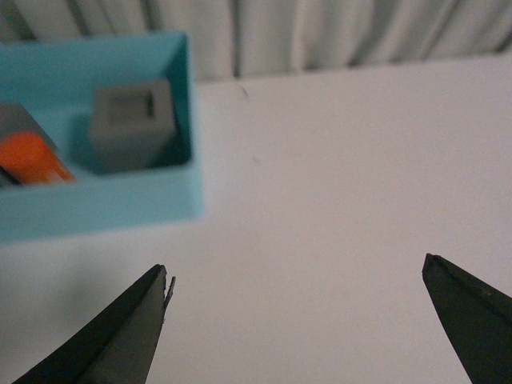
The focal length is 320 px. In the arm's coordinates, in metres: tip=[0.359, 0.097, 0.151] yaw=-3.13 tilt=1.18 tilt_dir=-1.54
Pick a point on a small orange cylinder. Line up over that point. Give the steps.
Small orange cylinder: pixel (27, 158)
Going straight down, the gripper lands at: (270, 381)
Gap right in the image ≈ -0.254 m
Gap up in the image ≈ 0.187 m
Image right, in the arm's axes = (cos(yaw), sin(yaw)) = (cos(-3.13), sin(-3.13)) = (-1.000, -0.012)
Image up, in the arm's axes = (-sin(yaw), cos(yaw)) = (0.012, -1.000)
Move = gap right × image right + gap up × image up = -0.254 × (-1.000, -0.012) + 0.187 × (0.012, -1.000) = (0.256, -0.184) m
Target = tip + move = (0.359, 0.097) + (0.256, -0.184) = (0.615, -0.087) m
Distance to move = √(0.256² + (-0.184)²) = 0.315 m
Already lined up (within 0.02 m)? 0.315 ≥ 0.02, so no
